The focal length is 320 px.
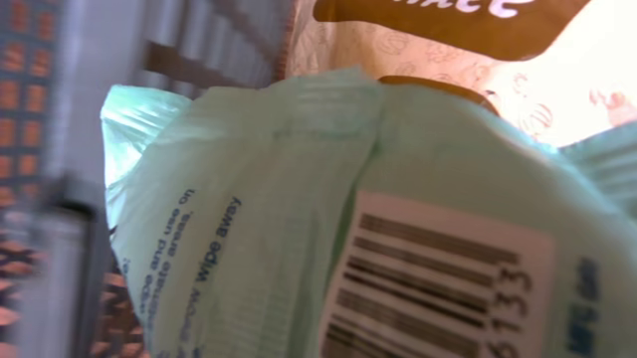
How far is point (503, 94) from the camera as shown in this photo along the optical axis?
1.023 feet

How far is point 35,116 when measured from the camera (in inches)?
13.08

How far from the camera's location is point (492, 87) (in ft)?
1.02

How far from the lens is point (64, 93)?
1.045 ft
